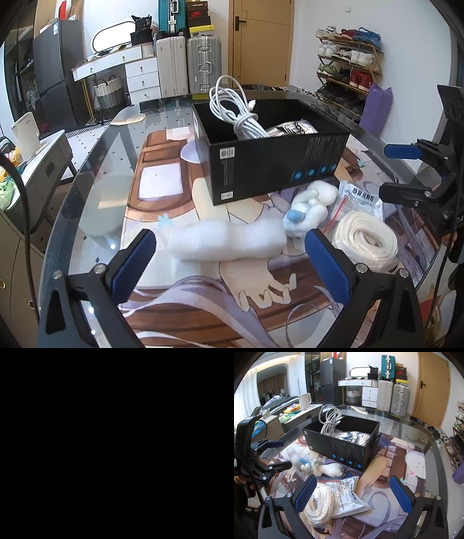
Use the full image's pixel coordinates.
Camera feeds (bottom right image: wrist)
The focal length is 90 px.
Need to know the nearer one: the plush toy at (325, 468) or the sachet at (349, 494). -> The sachet
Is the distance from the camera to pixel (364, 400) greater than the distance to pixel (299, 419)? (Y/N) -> Y
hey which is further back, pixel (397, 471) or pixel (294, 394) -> Pixel (294, 394)
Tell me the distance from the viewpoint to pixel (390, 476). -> Around 0.187 m
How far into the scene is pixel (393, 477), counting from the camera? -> Around 0.098 m
